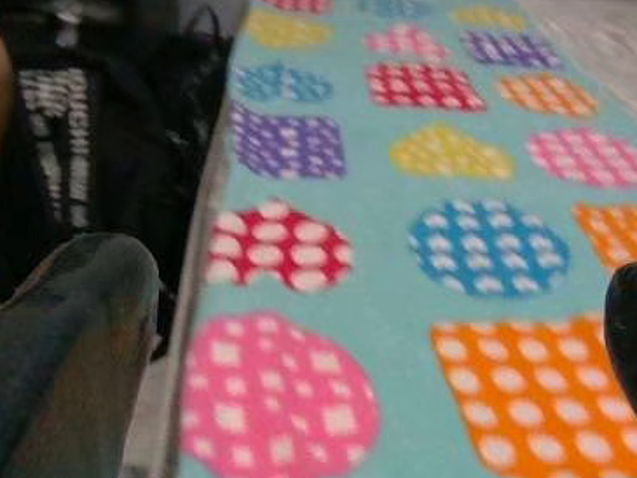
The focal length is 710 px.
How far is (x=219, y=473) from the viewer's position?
0.376 meters

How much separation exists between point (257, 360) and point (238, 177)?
256mm

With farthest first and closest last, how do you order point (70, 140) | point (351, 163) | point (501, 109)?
point (70, 140) → point (501, 109) → point (351, 163)

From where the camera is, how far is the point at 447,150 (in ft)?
2.463

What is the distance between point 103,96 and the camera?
3.501 ft

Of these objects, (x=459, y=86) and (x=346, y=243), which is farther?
(x=459, y=86)

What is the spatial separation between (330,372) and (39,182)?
0.745m

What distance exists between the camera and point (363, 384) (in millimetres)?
445

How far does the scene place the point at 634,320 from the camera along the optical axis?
3.72 inches

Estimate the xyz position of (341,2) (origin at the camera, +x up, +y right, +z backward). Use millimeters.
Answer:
(396, 39, -1183)

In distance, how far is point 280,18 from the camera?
1.065 meters

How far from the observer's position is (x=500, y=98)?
88.4 cm

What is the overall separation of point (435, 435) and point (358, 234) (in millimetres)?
225

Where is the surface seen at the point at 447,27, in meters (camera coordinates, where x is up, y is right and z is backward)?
(0.336, 0.205, -1.115)

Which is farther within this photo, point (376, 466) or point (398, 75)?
point (398, 75)

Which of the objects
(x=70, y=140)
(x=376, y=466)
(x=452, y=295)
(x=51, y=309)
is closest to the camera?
(x=51, y=309)

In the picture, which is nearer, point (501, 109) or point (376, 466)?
point (376, 466)

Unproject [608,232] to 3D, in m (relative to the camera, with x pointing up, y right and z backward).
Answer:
(0.005, 0.260, -0.626)

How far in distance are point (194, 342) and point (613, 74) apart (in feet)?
2.620

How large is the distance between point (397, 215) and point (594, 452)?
28.4 centimetres

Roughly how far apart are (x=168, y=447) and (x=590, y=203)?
1.528 ft

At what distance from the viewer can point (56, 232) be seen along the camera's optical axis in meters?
1.061

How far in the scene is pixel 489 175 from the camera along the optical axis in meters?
0.710
